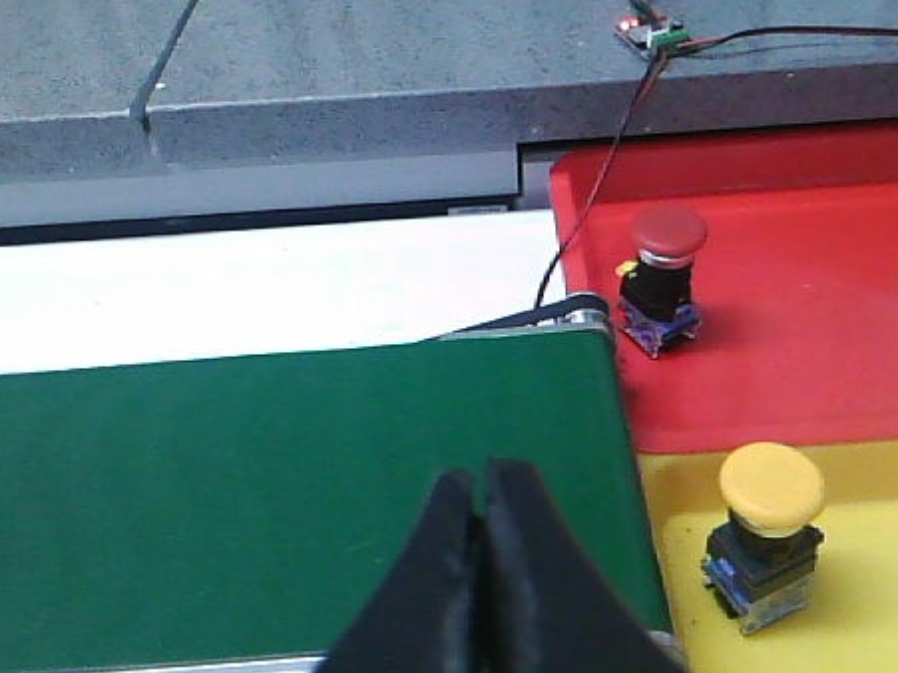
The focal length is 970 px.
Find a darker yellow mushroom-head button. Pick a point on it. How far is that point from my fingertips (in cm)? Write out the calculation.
Where the fingertips would meet: pixel (492, 542), depth ≈ 11.7 cm
Darker yellow mushroom-head button: pixel (769, 482), depth ≈ 36.1 cm
Forward = object depth − fingertip depth = 36.1 − 11.7 = 24.4 cm
Right of the fingertips ≈ 10.4 cm
Down from the fingertips ≈ 4.4 cm
Distance = √(forward² + right² + down²) = √(24.4² + 10.4² + 4.4²) = 26.9 cm
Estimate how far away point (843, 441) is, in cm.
42.9
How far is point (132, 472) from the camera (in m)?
0.403
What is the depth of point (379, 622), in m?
0.082
